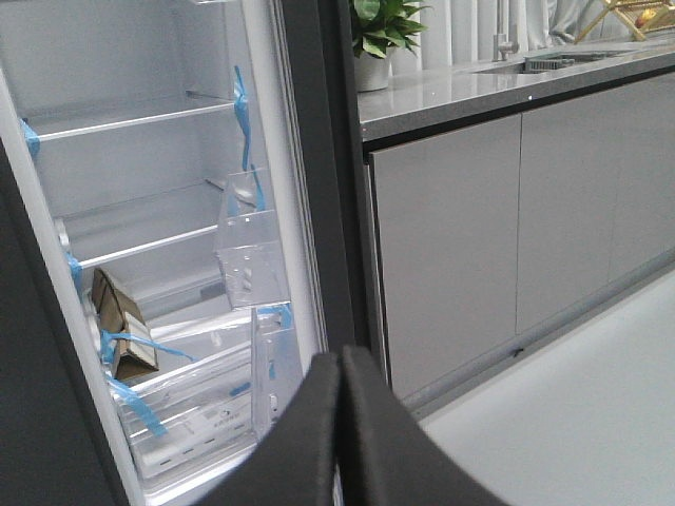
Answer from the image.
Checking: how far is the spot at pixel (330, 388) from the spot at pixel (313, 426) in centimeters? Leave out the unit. 1.3
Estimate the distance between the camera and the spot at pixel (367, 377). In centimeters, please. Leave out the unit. 9.8
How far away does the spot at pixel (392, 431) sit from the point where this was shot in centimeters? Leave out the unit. 7.9
